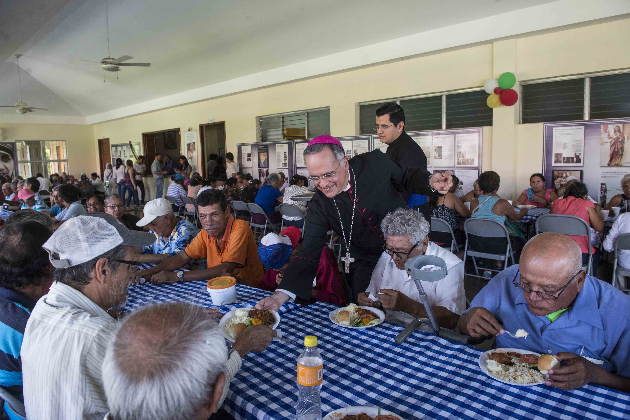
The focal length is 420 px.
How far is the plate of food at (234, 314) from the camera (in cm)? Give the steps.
Edge pixels: (219, 325), (280, 318)
Actual size: about 23.4 cm
Size in the image = sqrt((280 - 219)^2 + (325 - 318)^2) = 61 px
Distance from the camera = focal length * actual size / size in the image = 420 * 23.4 / 61 = 161.1 cm
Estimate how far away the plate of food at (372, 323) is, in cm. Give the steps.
Edge pixels: (330, 312), (384, 320)
Actual size: about 22.6 cm
Size in the image = sqrt((384 - 330)^2 + (320 - 312)^2) = 55 px
Distance from the camera = focal length * actual size / size in the image = 420 * 22.6 / 55 = 172.6 cm
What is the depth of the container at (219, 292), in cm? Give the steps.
Edge pixels: (207, 290), (236, 290)
Actual size: about 14.1 cm
Size in the image = 236 - 207 = 29 px
Distance from the camera = focal length * actual size / size in the image = 420 * 14.1 / 29 = 204.2 cm
